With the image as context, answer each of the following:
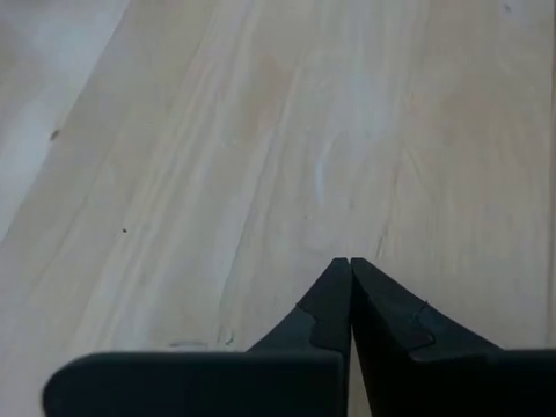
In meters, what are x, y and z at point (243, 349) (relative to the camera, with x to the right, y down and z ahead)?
(-0.010, 0.041, 0.111)

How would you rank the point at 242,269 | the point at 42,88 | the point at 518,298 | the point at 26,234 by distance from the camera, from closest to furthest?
the point at 518,298 → the point at 242,269 → the point at 26,234 → the point at 42,88

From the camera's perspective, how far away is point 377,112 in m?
0.130

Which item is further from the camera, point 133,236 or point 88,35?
point 88,35

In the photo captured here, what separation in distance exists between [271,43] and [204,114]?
0.041 meters

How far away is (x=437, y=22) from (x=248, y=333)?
0.132m

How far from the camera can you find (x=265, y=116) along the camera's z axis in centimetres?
14.1

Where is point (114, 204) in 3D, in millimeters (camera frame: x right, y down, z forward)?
(-59, -1, 143)

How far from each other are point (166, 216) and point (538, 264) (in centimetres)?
11.9

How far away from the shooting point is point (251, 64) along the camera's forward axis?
15.3 centimetres

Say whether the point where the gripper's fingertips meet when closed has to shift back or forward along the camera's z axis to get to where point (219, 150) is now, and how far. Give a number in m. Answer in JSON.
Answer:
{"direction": "forward", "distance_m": 0.033}

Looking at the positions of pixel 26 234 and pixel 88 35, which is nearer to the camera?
pixel 26 234

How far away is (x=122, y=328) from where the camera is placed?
0.123 metres

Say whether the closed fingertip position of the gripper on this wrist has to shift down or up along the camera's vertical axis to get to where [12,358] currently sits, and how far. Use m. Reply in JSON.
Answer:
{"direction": "down", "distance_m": 0.028}

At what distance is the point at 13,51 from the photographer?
0.193m

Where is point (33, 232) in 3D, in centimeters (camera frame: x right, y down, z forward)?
(-9.0, 0.9, 14.7)

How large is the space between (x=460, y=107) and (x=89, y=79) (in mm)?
154

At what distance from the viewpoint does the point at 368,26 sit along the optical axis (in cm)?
14.6

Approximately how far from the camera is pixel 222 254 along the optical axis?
12.4 cm

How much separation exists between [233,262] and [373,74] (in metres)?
0.085

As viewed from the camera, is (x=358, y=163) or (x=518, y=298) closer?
(x=518, y=298)

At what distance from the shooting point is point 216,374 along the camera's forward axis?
1.43 inches

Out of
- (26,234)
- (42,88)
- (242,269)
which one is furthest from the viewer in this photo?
(42,88)

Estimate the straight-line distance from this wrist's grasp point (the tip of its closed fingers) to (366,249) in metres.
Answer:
0.011

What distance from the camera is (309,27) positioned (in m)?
0.153

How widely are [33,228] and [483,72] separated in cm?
17.3

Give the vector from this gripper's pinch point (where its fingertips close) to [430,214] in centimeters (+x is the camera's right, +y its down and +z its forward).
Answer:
(2.5, -1.8, 0.4)
